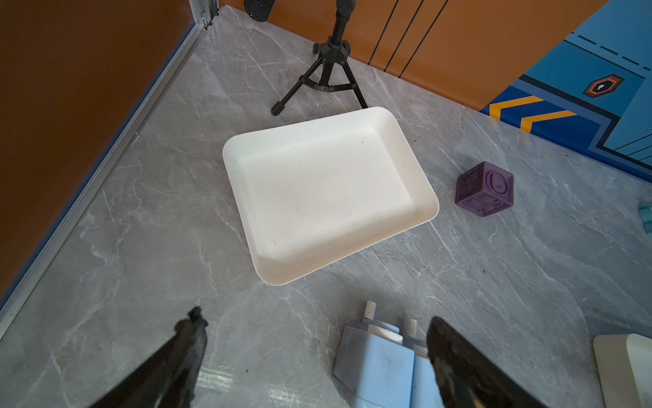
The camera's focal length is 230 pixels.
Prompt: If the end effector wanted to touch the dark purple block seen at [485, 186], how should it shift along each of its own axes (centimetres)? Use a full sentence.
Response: It's 25.6 centimetres right, 5.1 centimetres down and 26.1 centimetres forward in the gripper's frame.

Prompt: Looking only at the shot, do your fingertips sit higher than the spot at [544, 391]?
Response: Yes.

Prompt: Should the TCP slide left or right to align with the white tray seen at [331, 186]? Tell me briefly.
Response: Right, I think.

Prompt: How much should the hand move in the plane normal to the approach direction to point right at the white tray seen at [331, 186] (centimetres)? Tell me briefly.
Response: Shift 1.8 centimetres right and 5.1 centimetres down.

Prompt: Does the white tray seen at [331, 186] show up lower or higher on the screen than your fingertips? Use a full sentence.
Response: The white tray seen at [331, 186] is higher in the image.

